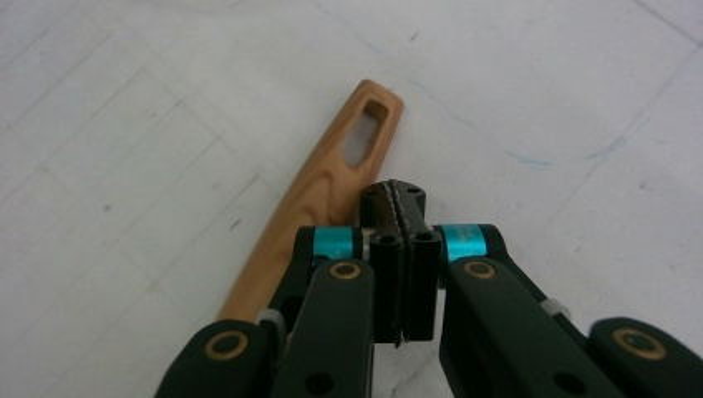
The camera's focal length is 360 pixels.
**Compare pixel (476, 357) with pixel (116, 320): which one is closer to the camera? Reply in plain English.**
Pixel (476, 357) sits closer.

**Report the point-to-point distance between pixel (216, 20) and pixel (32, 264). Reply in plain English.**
I get 10.0 cm.

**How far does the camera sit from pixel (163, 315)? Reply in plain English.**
It's roughly 11.0 cm from the lens.

